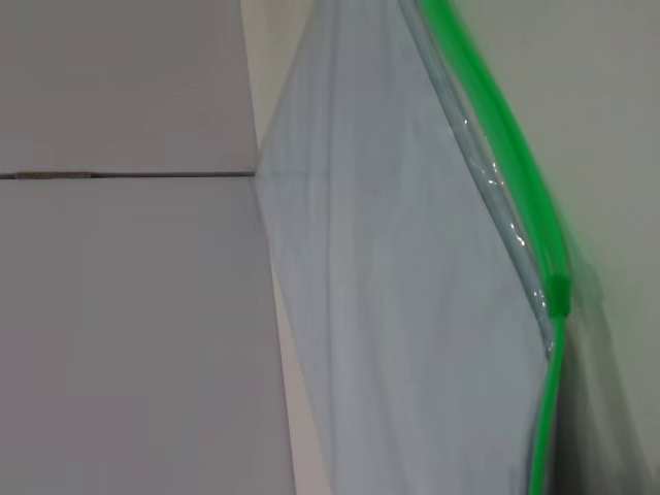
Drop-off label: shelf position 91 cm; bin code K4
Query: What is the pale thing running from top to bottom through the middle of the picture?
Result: It is a smooth, pale grey-blue sheet with faint creases running along it.
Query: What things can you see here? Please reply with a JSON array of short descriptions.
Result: ["bright green strip", "clear shiny plastic edging", "pale grey-blue sheet", "grey panels with a dark gap between them", "plain pale surface"]
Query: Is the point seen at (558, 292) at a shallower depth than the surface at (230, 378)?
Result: Yep.
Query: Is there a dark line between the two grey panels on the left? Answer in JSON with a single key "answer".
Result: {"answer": "yes"}
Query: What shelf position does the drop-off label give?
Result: The label gives a shelf position of 91 cm.
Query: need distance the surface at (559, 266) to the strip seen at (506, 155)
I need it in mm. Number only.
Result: 44
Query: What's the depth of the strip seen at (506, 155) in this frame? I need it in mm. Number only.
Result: 217
